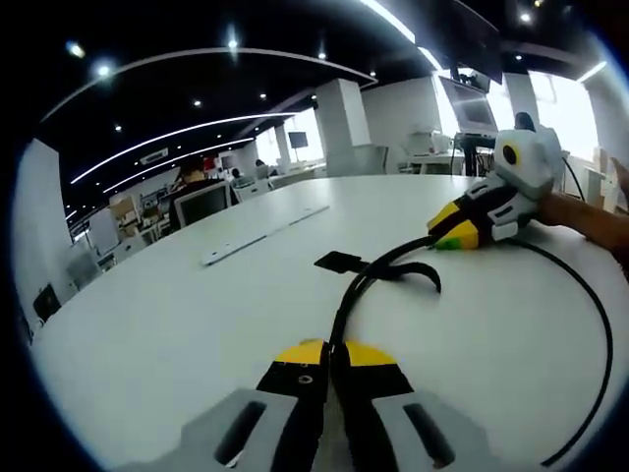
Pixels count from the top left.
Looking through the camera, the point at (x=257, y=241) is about 346mm away.
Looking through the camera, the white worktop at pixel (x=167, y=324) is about 162mm away.
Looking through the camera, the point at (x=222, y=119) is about 4054mm away.
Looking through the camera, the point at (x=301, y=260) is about 252mm away.
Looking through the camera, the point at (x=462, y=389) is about 73mm away.
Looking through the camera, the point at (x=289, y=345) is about 133mm away.
